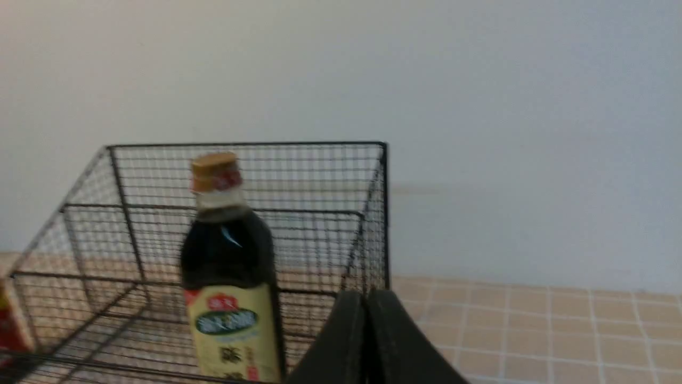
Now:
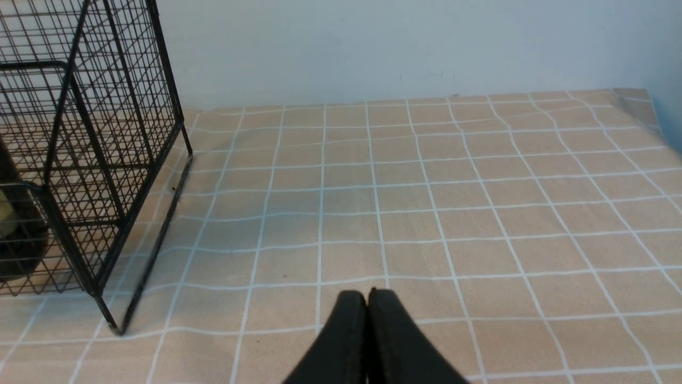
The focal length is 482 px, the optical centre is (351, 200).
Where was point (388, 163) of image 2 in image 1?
[569, 364]
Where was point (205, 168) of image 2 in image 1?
hidden
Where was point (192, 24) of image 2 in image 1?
[402, 213]
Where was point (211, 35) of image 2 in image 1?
[416, 222]
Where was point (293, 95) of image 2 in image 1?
[479, 273]
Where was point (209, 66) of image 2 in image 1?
[410, 244]
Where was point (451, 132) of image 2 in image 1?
[636, 336]
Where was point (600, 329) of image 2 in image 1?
out of view
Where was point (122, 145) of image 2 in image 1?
hidden
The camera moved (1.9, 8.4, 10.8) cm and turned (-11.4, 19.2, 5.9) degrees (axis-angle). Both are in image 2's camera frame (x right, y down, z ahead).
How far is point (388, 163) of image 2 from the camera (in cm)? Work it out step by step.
Same point in image 1: (569, 364)
Lens distortion: small
With the camera's turn undone = (569, 364) rotated by (11.4, -19.2, -5.9) degrees = (398, 240)
Disparity in y = 240 - 163 = 77 px
Pixels from centre = 240 - 200 = 40 px
Depth = (focal length * move down - pixels from centre * move ahead) / disparity = (482 * 8.4 - 40 * 10.8) / 77 = (4048.8 - 432) / 77 = 3616.8 / 77 = 47.0 cm
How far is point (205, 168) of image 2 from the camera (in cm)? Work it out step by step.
Same point in image 1: hidden, so can't triangulate
Estimated depth ~ 47.9 cm
